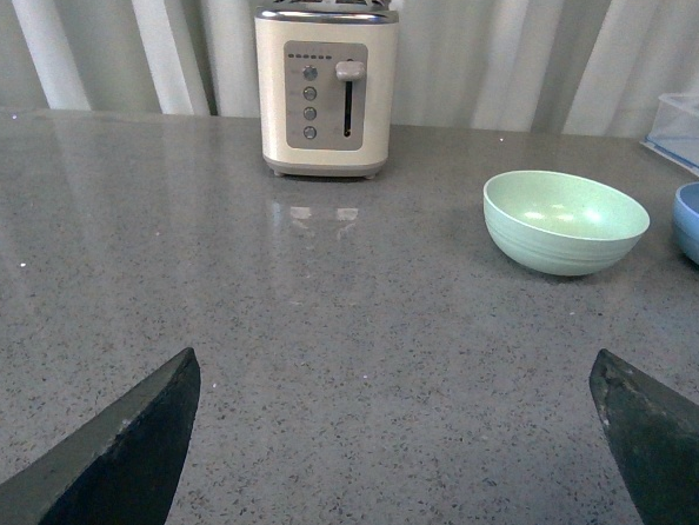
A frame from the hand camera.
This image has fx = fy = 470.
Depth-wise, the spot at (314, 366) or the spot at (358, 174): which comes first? The spot at (314, 366)
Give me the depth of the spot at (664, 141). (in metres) 0.717 m
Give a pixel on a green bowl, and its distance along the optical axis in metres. (565, 219), 0.468 m
